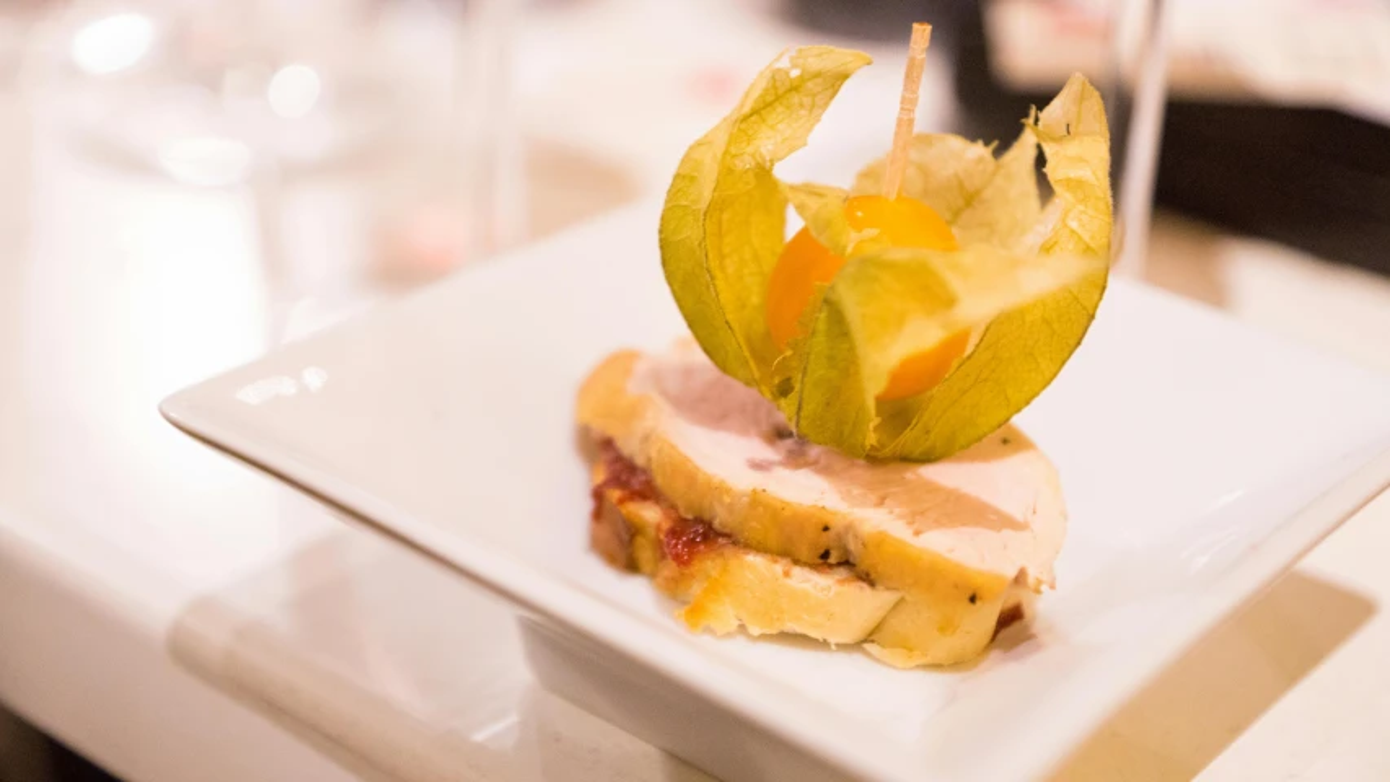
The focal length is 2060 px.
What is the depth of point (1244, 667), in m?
0.219
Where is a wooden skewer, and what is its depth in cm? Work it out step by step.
Pixel: (906, 109)
Endpoints: (890, 197), (924, 23)
Span in the image = √((924 - 890)² + (197 - 23)²) = 177 px
Physical span ≈ 1.7 cm
Distance = focal length · physical span / span in the image = 2060 · 1.7 / 177 = 19.8 cm
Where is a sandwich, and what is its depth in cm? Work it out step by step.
Pixel: (856, 378)
Endpoints: (748, 632), (924, 36)
Span in the image = √((924 - 748)² + (632 - 36)²) = 621 px
Physical span ≈ 6.1 cm
Distance = focal length · physical span / span in the image = 2060 · 6.1 / 621 = 20.2 cm
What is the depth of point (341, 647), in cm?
21.6
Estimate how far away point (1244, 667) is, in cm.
21.9
